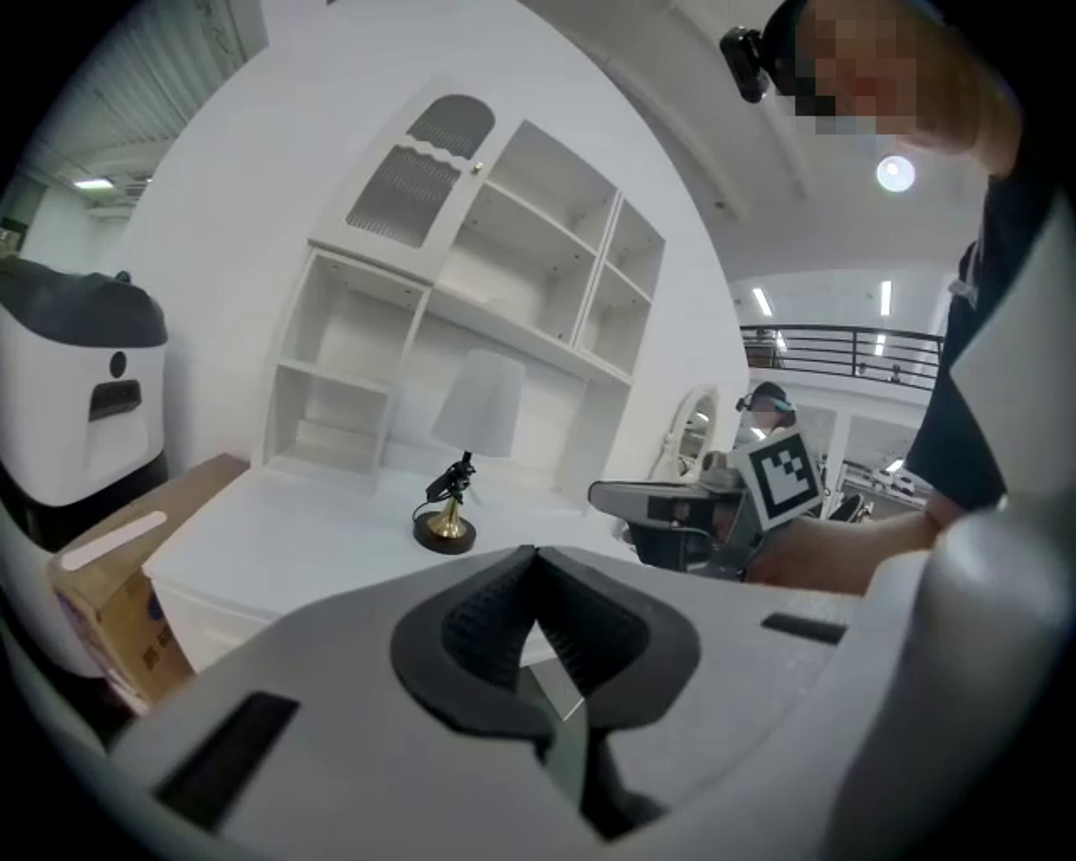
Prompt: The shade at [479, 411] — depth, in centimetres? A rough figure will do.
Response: It's about 41 centimetres away.

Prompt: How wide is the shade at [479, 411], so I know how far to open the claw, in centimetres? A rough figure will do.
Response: I'd put it at 12 centimetres.

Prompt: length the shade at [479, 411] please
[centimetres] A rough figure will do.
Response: About 17 centimetres, I think.

